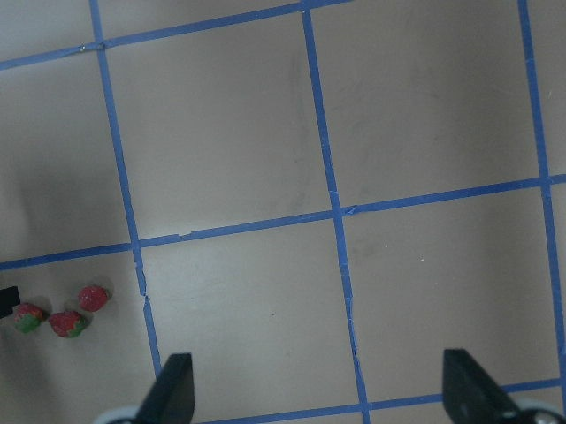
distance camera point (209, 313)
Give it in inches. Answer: approx. 19.5 inches
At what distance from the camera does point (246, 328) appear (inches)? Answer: approx. 19.4 inches
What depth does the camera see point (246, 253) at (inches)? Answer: approx. 19.2 inches
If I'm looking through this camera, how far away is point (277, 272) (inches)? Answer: approx. 19.1 inches
